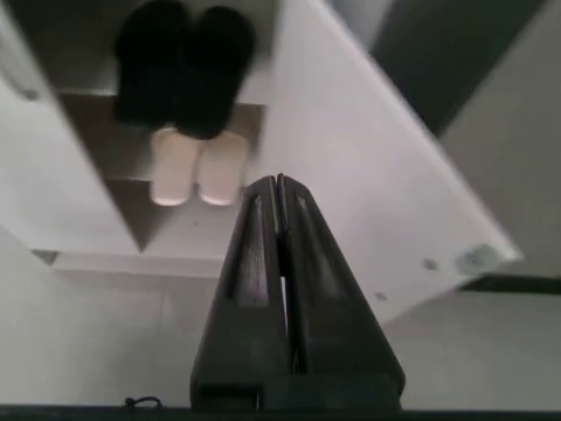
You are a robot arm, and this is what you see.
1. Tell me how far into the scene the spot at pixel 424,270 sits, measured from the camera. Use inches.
11.8 inches
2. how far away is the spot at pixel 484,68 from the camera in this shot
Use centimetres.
41.6 centimetres
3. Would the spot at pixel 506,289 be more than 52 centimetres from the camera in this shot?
yes
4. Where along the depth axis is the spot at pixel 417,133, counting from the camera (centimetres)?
25.4 centimetres
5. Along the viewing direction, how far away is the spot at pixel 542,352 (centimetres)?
116.4 centimetres
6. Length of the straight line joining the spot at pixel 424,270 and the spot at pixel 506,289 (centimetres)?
108.3 centimetres
